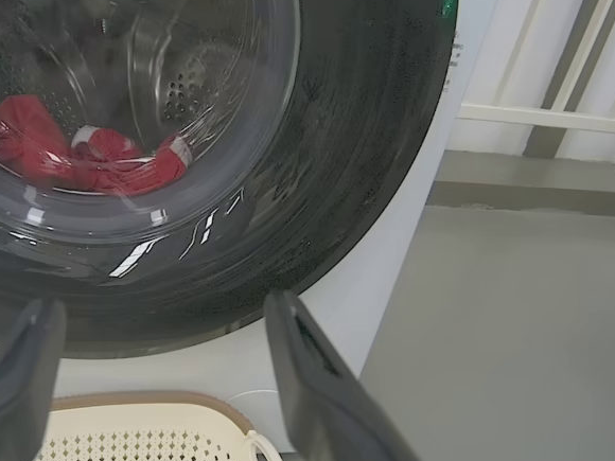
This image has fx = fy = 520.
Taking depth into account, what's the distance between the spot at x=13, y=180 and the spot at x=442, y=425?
61.4 centimetres
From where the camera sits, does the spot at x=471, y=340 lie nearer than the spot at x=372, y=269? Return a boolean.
false
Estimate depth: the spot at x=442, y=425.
73.8 centimetres
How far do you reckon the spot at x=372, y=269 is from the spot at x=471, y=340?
48.9 centimetres
